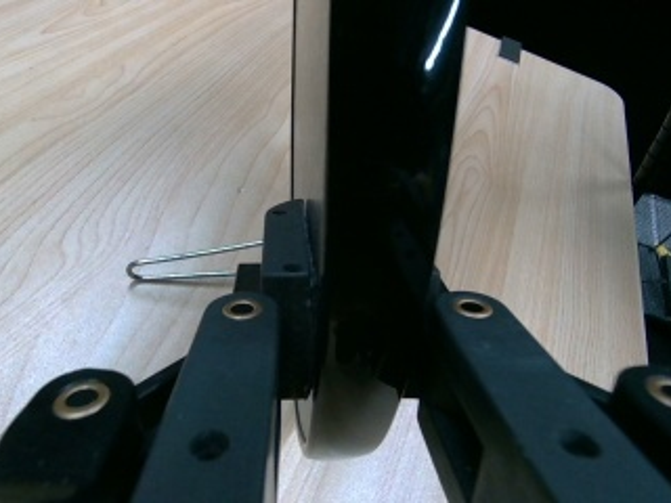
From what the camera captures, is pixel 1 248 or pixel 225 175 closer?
pixel 1 248

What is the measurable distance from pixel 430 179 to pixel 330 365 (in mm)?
35

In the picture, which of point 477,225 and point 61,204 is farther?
point 477,225

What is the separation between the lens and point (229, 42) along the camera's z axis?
336 mm

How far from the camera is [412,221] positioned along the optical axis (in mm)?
68

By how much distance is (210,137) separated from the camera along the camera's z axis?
265 mm

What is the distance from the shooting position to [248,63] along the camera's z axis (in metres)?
0.324

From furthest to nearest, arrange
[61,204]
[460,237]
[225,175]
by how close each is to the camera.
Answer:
[460,237], [225,175], [61,204]

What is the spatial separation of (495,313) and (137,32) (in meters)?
0.335

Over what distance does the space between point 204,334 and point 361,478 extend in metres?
0.129

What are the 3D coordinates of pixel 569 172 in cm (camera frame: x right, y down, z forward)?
(17.0, -5.8, 34.7)

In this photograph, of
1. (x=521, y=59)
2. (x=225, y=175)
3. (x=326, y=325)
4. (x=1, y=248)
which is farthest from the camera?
(x=521, y=59)

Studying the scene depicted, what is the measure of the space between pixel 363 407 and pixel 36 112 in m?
0.256

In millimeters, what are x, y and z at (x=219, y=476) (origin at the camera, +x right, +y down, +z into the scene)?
(-12, 24, 47)

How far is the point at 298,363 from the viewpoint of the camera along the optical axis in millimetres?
83

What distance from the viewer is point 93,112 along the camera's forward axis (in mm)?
251

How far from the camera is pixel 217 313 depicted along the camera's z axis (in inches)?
2.96

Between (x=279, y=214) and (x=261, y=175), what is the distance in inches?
6.03

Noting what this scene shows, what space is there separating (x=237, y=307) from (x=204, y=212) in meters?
0.161

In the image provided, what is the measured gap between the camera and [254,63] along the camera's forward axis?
1.072 ft

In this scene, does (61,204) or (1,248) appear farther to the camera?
(61,204)

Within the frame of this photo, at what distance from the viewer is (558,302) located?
260 mm

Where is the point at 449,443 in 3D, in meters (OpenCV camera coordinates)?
(0.018, 0.030, 0.072)
